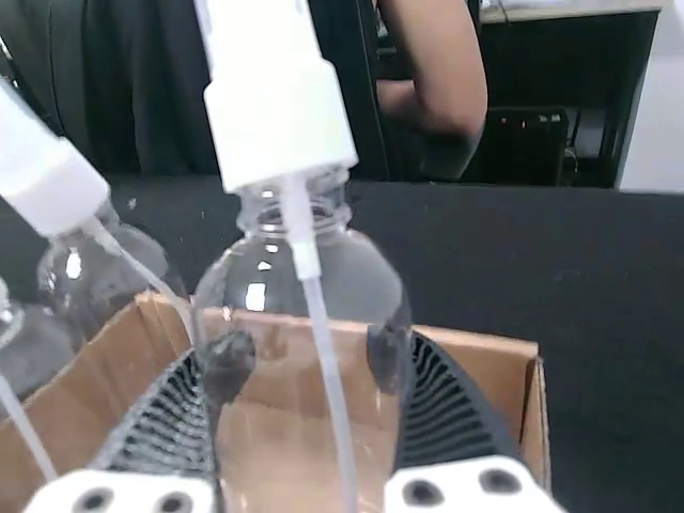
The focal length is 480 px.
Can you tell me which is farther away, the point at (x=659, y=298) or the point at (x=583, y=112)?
I'd go with the point at (x=583, y=112).
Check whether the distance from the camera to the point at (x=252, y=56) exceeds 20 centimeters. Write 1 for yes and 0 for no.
0
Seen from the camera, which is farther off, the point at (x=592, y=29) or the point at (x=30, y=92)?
The point at (x=592, y=29) is more distant.
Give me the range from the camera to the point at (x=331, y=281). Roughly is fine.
Its depth is about 10 centimeters.
